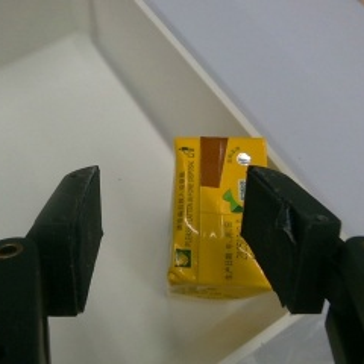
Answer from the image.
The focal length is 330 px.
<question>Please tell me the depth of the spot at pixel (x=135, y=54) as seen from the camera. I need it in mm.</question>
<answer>It's roughly 250 millimetres from the lens.</answer>
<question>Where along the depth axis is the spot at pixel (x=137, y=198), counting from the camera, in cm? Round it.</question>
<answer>Roughly 24 centimetres from the viewpoint.</answer>
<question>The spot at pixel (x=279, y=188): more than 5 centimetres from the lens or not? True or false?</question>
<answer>True</answer>
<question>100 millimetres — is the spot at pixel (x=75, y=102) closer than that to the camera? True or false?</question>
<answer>False</answer>
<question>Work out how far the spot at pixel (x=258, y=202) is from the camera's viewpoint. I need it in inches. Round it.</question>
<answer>It's about 4 inches away.</answer>
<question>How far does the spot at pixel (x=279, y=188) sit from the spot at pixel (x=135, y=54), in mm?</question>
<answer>~199 millimetres</answer>
